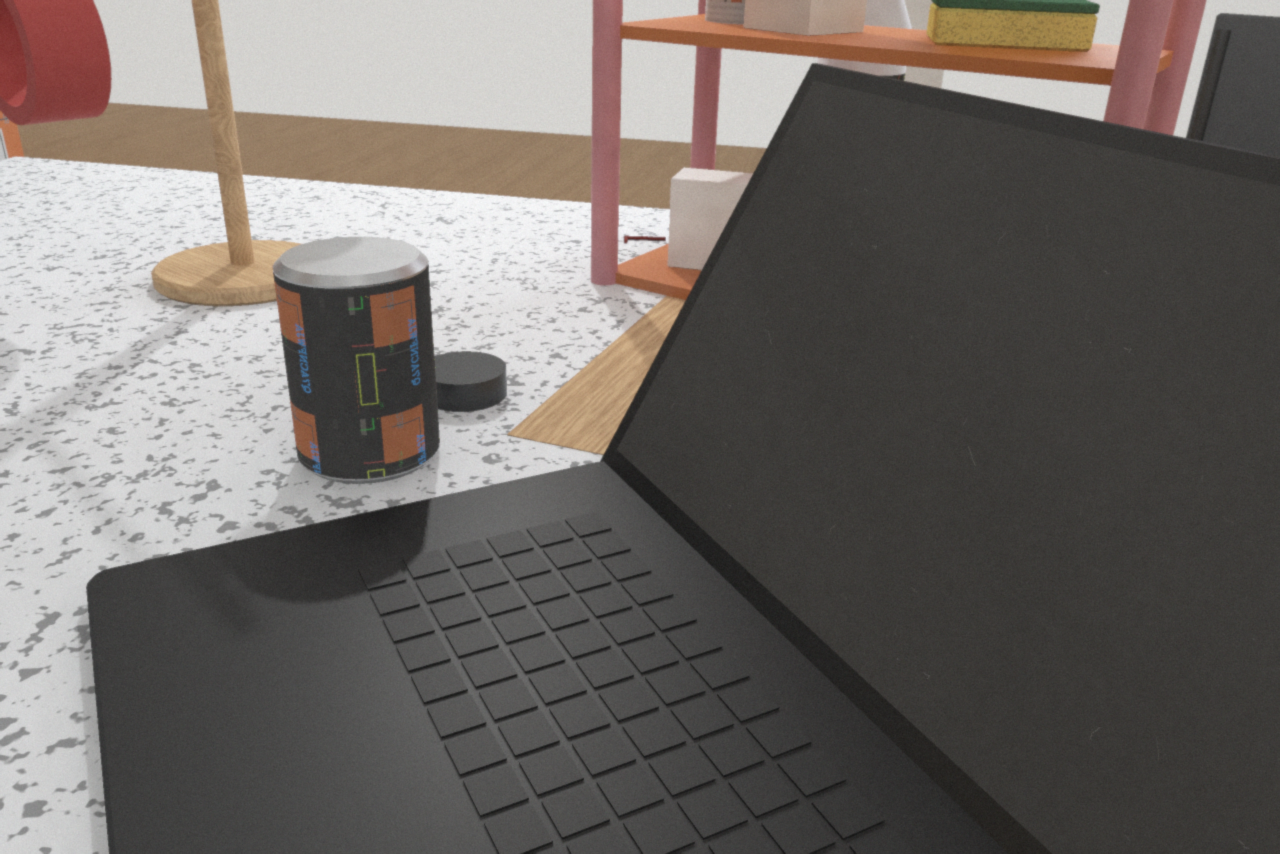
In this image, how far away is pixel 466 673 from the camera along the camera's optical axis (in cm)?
37.9

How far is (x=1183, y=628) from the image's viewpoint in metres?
0.29

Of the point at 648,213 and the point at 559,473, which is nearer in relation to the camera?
the point at 559,473

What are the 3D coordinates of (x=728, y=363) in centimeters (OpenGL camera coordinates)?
(4.1, 2.9, -47.7)

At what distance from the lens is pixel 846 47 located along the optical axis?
0.66m

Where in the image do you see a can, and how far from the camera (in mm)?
[359, 357], 493 mm

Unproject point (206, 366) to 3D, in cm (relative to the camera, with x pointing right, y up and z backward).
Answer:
(-27.4, 3.8, -65.7)

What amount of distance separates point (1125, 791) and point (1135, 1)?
44.4 cm

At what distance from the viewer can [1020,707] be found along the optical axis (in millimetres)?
322

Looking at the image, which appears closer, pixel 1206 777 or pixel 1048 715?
pixel 1206 777

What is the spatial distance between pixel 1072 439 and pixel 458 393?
1.188 feet

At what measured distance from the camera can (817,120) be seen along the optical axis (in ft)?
1.58

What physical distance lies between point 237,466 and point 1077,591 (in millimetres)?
410

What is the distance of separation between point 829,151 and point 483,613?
0.25 m

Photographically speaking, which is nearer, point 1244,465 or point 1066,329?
point 1244,465

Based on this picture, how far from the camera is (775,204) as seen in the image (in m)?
0.49

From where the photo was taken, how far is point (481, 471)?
21.35 inches

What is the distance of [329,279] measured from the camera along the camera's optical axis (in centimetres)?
47.8
